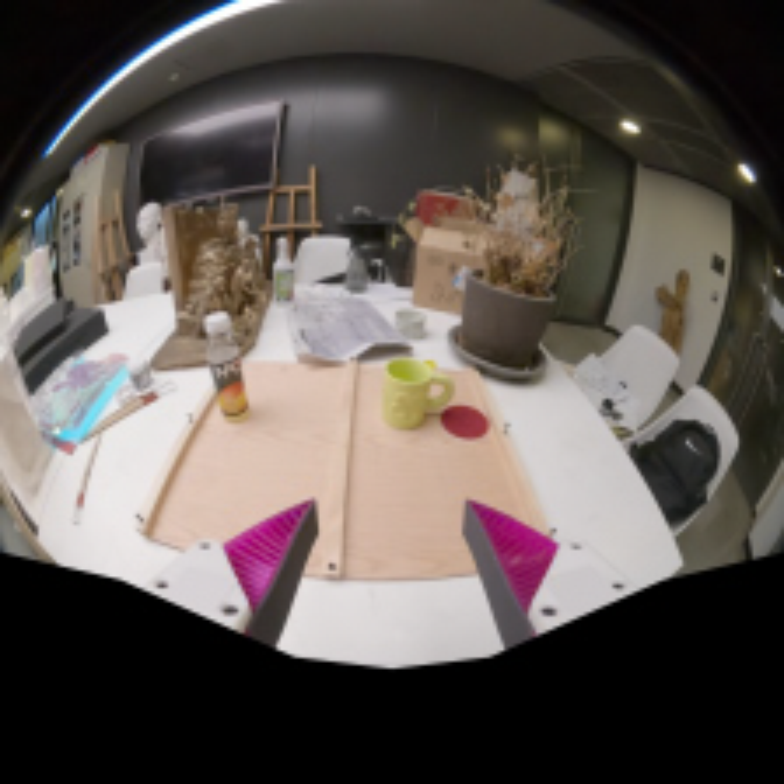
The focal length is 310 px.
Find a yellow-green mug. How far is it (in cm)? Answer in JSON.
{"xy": [414, 393], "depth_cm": 47.5}
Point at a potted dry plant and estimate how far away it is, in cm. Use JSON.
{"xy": [512, 299], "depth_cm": 58.8}
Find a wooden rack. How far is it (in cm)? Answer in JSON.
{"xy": [215, 264], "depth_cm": 66.7}
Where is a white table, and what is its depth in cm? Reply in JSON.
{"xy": [596, 474], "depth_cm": 45.6}
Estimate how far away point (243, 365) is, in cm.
63.0
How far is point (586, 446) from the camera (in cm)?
51.8
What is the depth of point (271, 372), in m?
0.62
